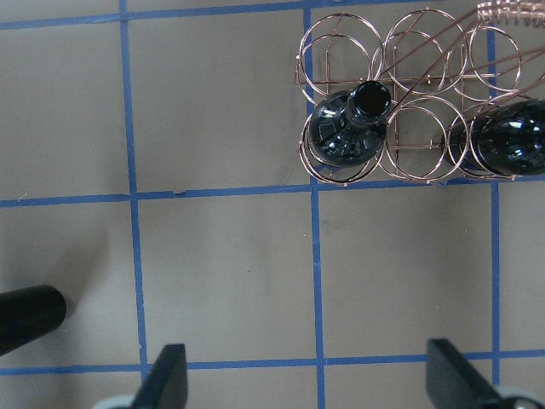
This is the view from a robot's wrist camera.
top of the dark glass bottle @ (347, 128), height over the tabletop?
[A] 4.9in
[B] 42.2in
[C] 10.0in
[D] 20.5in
[C] 10.0in
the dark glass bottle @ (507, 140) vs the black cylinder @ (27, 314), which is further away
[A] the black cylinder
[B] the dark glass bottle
[A] the black cylinder
